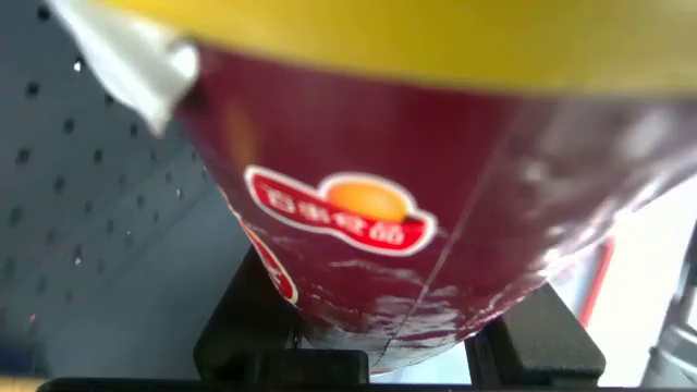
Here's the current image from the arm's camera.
Weighing the spot at column 136, row 150 against the spot at column 52, row 156 for camera distance, the nearer is the spot at column 52, row 156.
The range from the camera to the spot at column 160, row 340 is 23 cm.
The photo places the spot at column 50, row 188 at a depth of 20 cm.
Between the spot at column 82, row 176 and the spot at column 155, row 210, the nearer to the camera turns out to be the spot at column 82, row 176.
The spot at column 59, row 360 is at a depth of 22 cm.
